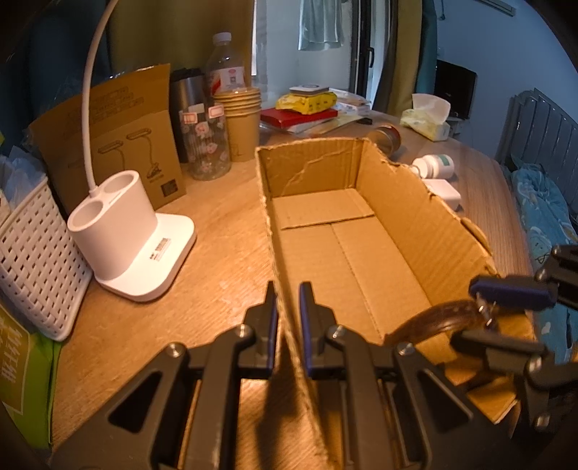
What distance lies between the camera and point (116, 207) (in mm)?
144

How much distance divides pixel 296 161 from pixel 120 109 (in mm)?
200

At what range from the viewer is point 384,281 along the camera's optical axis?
0.545 feet

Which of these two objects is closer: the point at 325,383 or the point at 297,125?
the point at 325,383

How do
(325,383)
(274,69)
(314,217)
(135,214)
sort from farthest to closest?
(274,69)
(314,217)
(135,214)
(325,383)

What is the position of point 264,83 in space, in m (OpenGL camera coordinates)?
(-0.237, 1.577, -1.943)

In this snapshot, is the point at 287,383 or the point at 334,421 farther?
the point at 287,383

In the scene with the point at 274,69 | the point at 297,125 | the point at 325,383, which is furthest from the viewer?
the point at 274,69

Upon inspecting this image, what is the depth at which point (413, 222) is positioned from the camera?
16.7 cm

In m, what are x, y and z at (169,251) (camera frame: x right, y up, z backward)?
(-0.105, -0.017, -0.180)

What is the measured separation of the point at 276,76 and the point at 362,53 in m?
1.512

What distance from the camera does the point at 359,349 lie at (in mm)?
67

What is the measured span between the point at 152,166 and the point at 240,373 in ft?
0.803

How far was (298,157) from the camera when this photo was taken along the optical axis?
0.225m

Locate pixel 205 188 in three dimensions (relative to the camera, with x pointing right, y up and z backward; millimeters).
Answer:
(-111, 61, -283)

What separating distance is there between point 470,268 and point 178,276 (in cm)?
22.8

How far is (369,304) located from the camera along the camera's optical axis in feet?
0.498

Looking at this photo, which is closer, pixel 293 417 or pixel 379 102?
pixel 293 417

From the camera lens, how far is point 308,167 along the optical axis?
234 mm

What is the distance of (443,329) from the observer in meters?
0.078

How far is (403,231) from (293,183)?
12.8 cm

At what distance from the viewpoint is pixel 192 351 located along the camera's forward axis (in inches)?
2.77

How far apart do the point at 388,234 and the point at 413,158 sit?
255 mm
